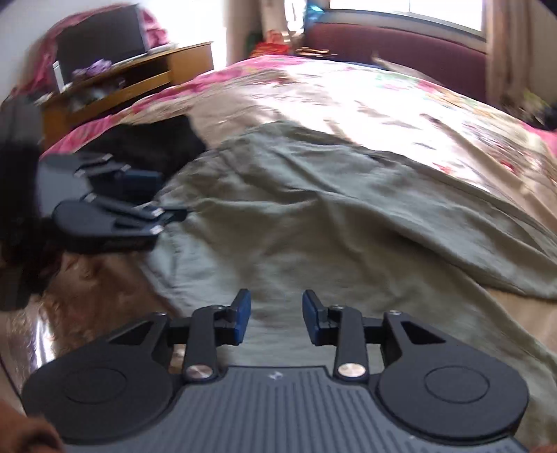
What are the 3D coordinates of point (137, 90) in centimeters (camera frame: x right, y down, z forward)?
(-72.7, -75.3, 106.0)

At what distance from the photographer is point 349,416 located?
0.04m

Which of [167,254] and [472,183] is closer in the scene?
[167,254]

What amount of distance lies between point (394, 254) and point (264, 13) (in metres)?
2.57

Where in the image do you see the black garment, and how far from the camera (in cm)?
[149,143], 35.0 cm

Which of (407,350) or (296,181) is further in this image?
(296,181)

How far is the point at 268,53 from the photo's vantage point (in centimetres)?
190.6

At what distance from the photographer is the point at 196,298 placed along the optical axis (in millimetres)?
203

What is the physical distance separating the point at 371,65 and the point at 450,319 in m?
1.94

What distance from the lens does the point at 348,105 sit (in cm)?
54.5

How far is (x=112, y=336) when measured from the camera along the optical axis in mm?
66

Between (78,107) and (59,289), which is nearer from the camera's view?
(59,289)

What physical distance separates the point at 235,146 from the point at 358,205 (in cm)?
22.4

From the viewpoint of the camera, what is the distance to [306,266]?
22.7 centimetres

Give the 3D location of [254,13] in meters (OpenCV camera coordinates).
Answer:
(-0.224, -2.212, 1.888)

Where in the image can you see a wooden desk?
(139, 76)

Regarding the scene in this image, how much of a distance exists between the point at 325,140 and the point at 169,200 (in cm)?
25.1

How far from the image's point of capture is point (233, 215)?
268 mm

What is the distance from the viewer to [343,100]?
0.57 meters
